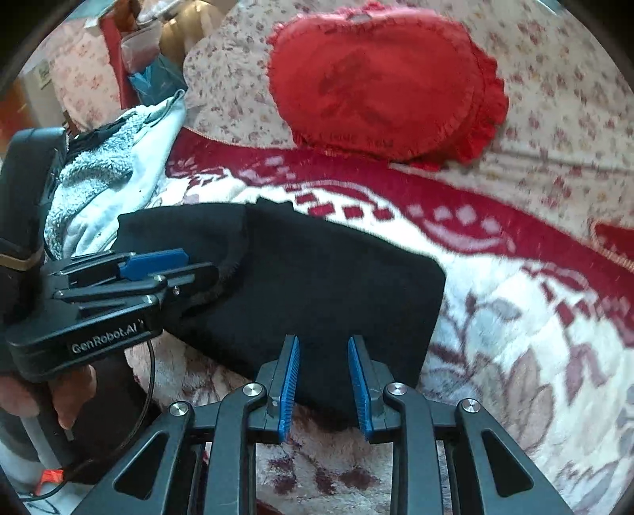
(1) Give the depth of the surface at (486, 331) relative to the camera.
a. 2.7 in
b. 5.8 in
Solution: b. 5.8 in
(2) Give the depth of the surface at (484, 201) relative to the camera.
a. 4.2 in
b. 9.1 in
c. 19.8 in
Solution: b. 9.1 in
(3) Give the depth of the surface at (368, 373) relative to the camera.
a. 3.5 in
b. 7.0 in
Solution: a. 3.5 in
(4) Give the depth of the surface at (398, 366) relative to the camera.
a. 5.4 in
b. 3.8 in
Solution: a. 5.4 in
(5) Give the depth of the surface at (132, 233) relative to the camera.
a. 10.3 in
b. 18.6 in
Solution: a. 10.3 in
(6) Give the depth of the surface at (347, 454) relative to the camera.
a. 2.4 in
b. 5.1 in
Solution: b. 5.1 in
